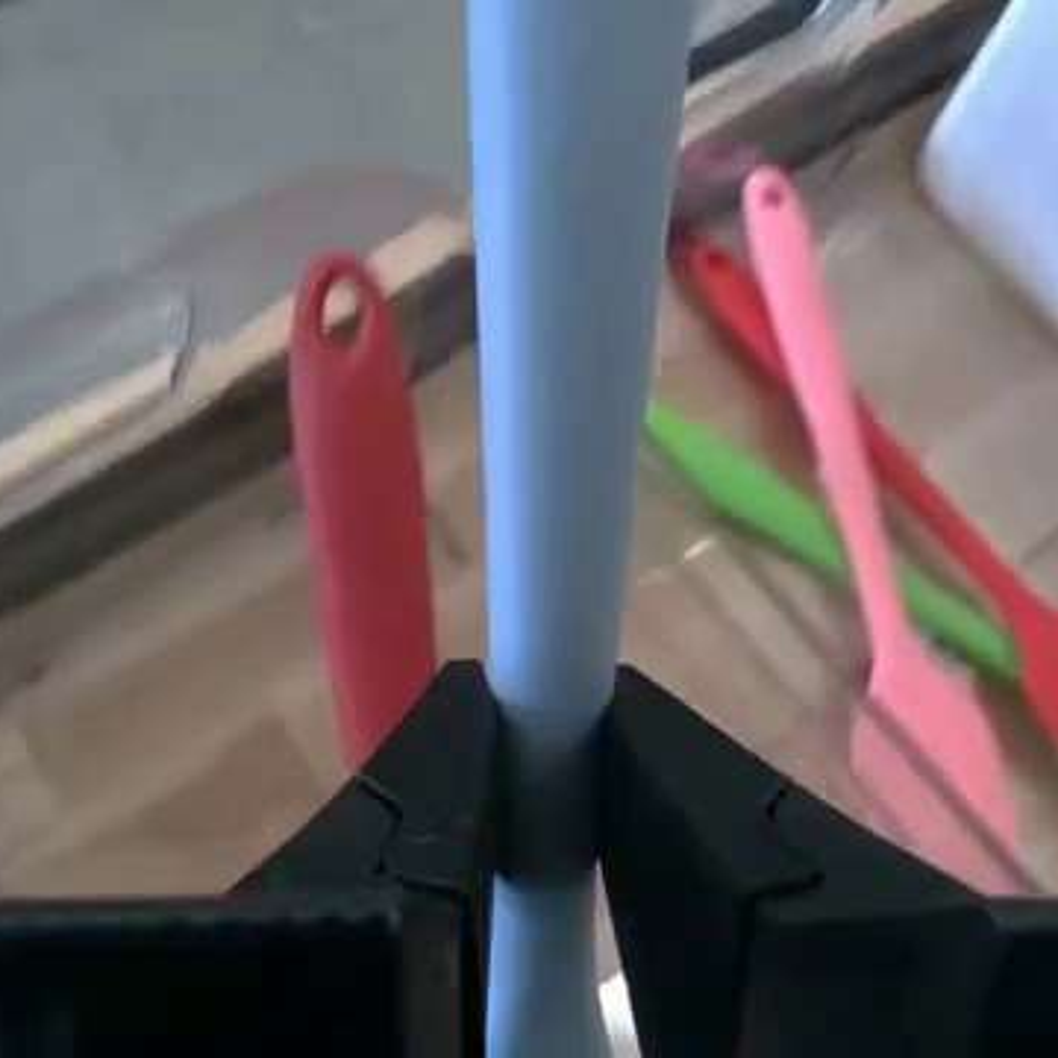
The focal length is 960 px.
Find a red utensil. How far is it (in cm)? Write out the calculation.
Position in the image: (365, 504)
Endpoints: (305, 517), (424, 498)
Size in pixels = sqrt((424 - 305)^2 + (517 - 498)^2) = 121 px
True size: about 2.2 cm
Distance from the camera = focal length * true size / size in pixels = 960 * 2.2 / 121 = 17.5 cm
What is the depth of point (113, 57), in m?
1.29
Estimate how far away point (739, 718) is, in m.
0.25
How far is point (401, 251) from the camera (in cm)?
26.9
